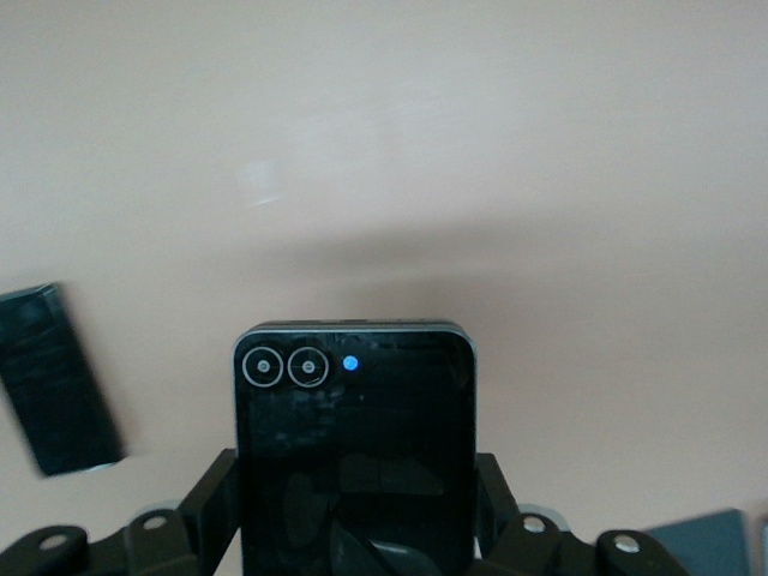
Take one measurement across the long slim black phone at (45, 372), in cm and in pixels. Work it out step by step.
Real span ≈ 15.7 cm
Edge pixels: (12, 293), (86, 469)
Span in the image = √((86 - 12)² + (469 - 293)²) = 191 px
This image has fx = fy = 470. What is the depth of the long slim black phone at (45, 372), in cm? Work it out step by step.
Depth = focal length × real span / span in the image = 470 × 15.7 / 191 = 38.6 cm
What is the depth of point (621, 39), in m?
0.32
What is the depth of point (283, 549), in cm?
14.2
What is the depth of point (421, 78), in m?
0.32
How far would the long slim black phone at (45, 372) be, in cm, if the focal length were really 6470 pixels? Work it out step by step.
Depth = focal length × real span / span in the image = 6470 × 15.7 / 191 = 531.8 cm
